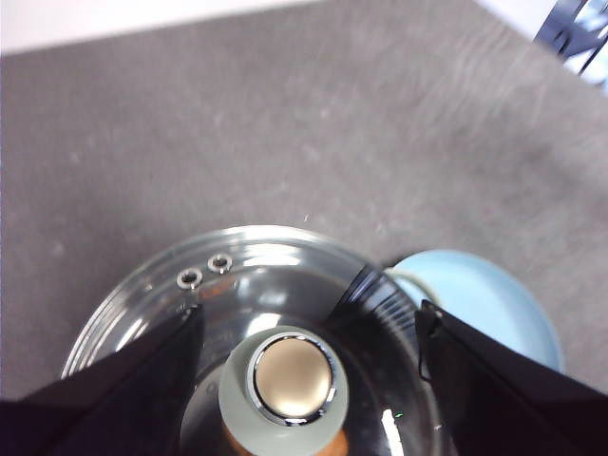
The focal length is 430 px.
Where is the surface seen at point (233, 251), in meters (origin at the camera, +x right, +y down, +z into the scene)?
(-0.058, 0.017, 0.319)

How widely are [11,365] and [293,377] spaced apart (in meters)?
0.301

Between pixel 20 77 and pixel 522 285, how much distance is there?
27.53 inches

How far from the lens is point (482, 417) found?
0.309 ft

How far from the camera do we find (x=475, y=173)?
62.6cm

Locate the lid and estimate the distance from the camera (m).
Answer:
[257, 275], 0.322 m

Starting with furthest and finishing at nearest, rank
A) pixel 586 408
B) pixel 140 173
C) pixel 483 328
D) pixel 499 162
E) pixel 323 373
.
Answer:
pixel 499 162 → pixel 140 173 → pixel 483 328 → pixel 323 373 → pixel 586 408

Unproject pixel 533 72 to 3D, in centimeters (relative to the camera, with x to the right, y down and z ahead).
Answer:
(41.9, -29.4, 81.6)

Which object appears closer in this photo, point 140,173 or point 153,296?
point 153,296

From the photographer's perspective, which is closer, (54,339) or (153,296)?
(153,296)

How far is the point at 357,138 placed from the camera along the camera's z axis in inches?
24.65

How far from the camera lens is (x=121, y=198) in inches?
19.45

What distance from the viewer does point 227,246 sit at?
32.0 cm

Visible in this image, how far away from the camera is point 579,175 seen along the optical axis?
0.663m

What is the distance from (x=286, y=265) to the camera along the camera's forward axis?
328 mm

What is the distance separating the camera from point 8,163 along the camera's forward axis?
494mm

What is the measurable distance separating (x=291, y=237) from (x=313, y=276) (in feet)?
0.114

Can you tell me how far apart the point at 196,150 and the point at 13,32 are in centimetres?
30.1
